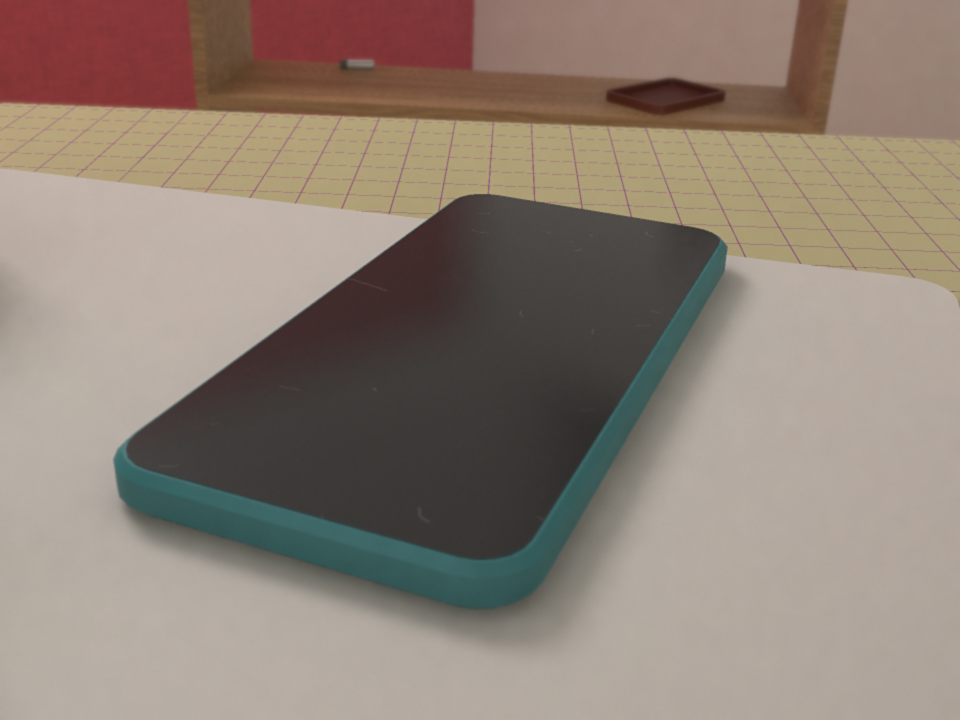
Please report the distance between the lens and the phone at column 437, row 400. It's roughly 0.190 m from the lens.
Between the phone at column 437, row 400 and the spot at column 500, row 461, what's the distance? Somewhere around 0.021 m.
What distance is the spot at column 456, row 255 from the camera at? The spot at column 456, row 255 sits about 0.248 m away.
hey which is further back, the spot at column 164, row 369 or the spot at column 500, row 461 My answer is the spot at column 164, row 369.
